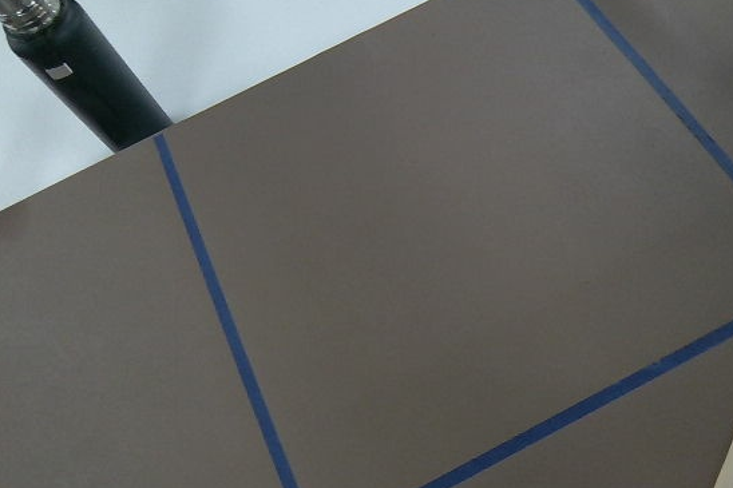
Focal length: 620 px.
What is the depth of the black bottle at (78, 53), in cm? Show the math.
True size ≈ 6.8 cm
Endpoints: (47, 85), (100, 32)
Size in the image = √((100 - 47)² + (85 - 32)²) = 75 px
Depth = focal length · true size / size in the image = 620 · 6.8 / 75 = 56.2 cm
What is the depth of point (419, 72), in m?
0.558
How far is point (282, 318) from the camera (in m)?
0.489
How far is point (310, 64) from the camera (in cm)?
57.9
